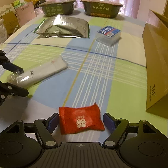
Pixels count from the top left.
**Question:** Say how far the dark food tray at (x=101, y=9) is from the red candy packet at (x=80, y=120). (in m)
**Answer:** About 0.481 m apart.

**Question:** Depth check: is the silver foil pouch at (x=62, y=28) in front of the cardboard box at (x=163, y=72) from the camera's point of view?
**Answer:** no

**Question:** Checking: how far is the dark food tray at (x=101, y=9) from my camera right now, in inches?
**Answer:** About 14.9 in from the camera.

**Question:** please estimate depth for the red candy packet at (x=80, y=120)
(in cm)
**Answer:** The red candy packet at (x=80, y=120) sits about 14.9 cm away.

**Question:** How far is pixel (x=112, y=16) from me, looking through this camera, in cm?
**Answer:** 41.0 cm from the camera.

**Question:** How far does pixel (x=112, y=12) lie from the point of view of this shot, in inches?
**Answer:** 15.0 in, roughly.

